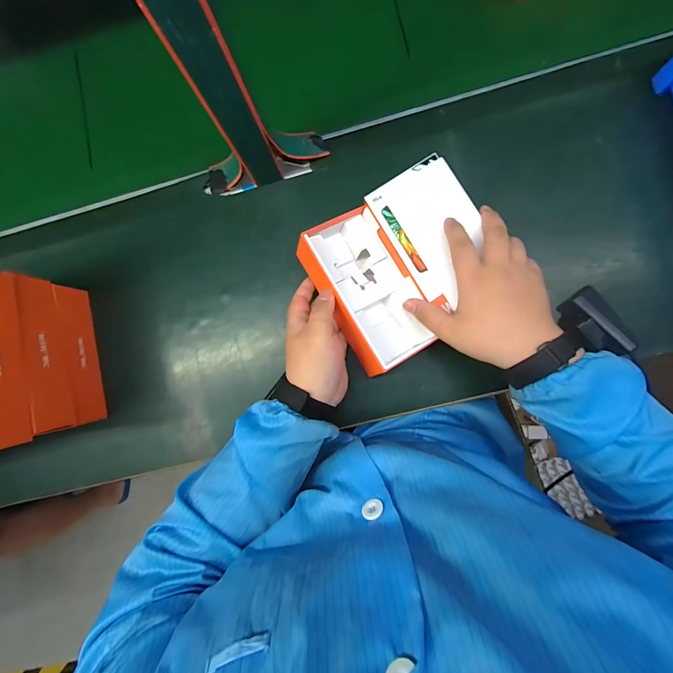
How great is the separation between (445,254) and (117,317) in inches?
18.77

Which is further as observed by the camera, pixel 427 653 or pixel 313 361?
pixel 313 361

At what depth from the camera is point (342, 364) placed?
0.38 metres

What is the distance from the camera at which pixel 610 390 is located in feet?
0.98

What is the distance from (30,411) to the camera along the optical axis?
0.37 meters

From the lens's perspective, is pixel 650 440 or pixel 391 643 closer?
pixel 391 643

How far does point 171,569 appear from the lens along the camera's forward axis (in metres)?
0.31

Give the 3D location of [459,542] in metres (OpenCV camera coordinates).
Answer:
(0.089, 0.149, 0.247)

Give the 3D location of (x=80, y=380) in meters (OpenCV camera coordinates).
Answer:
(-0.339, 0.058, 0.451)

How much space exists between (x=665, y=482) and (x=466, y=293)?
8.96 inches

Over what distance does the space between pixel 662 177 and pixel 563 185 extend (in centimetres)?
11.6

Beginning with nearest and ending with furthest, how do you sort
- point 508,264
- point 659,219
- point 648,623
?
point 648,623, point 508,264, point 659,219

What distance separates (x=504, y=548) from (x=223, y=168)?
0.53 meters

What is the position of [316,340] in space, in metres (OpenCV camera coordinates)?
(-0.021, 0.005, 0.349)

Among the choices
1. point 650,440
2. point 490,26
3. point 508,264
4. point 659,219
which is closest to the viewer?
point 650,440

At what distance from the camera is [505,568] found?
220 millimetres

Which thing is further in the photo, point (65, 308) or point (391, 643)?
point (65, 308)

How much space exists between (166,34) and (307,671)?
0.43 meters

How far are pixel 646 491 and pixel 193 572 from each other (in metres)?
0.40

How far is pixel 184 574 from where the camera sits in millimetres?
307

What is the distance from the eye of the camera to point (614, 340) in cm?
31.9

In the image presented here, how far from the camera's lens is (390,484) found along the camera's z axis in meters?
0.32

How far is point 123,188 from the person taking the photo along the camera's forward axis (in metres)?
0.55
